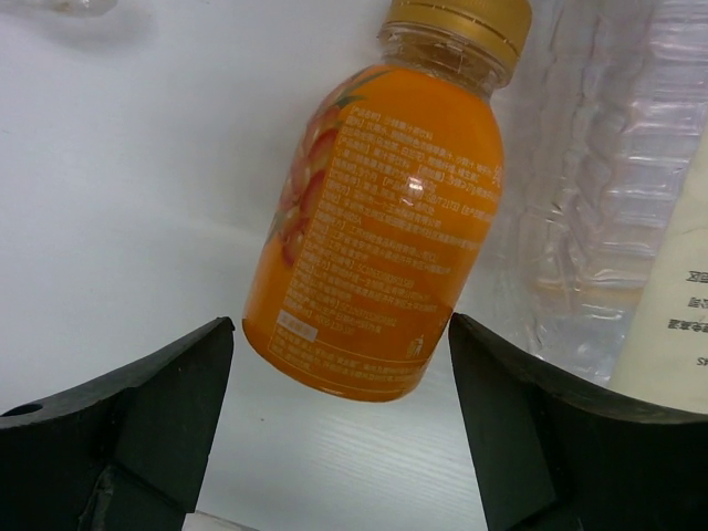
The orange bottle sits 2.3 in from the gripper's fingertips.
